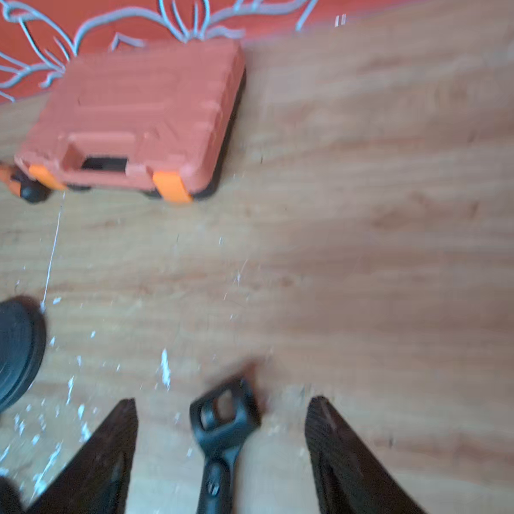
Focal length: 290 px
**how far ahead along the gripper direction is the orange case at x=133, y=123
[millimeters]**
About 289 mm.

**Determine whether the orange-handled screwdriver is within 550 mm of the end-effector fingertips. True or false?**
True.

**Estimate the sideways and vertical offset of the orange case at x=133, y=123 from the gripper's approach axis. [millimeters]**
105 mm to the left; 60 mm up.

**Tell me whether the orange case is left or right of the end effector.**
Left.

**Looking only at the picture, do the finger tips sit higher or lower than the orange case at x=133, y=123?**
Lower.

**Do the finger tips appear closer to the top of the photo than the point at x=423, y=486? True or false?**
True.

